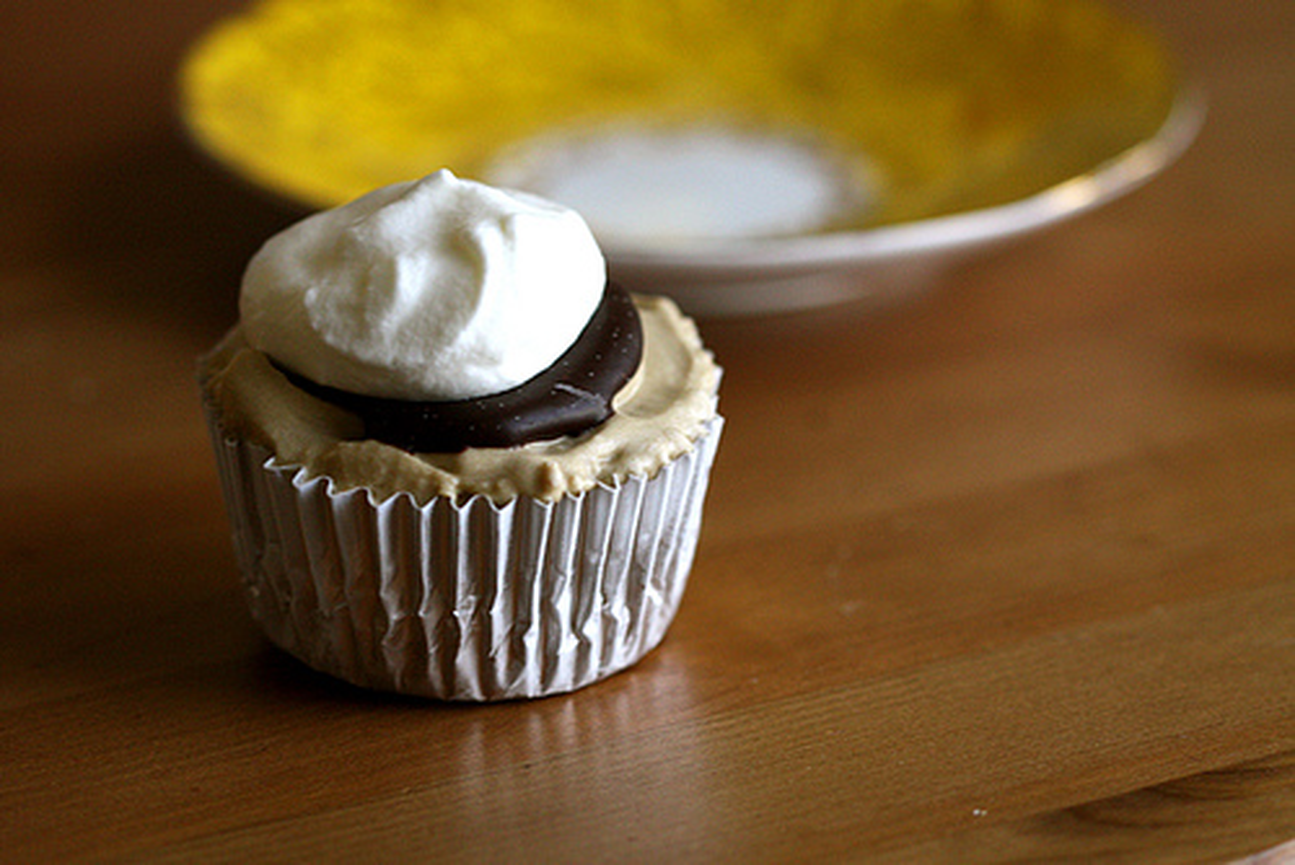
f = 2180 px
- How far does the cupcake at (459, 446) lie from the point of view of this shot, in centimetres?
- Around 28.1 centimeters.
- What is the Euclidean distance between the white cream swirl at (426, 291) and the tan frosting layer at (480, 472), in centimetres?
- Around 2.5 centimeters.
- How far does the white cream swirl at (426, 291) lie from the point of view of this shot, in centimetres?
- Around 28.2 centimeters.
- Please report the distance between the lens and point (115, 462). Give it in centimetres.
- Around 35.9 centimeters.
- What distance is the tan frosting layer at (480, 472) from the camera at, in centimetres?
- Around 27.9 centimeters.
